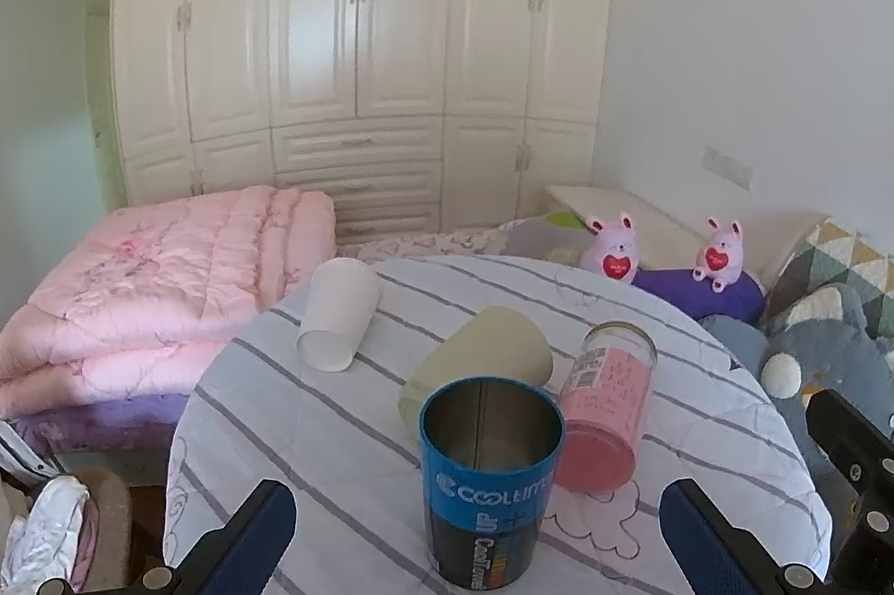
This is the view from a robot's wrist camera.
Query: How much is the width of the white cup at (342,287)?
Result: about 5.8 cm
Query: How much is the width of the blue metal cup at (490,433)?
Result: about 5.7 cm
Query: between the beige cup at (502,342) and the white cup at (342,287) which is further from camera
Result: the white cup
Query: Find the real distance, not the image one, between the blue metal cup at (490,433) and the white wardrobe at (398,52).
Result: about 197.1 cm
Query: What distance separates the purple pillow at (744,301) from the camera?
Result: about 88.9 cm
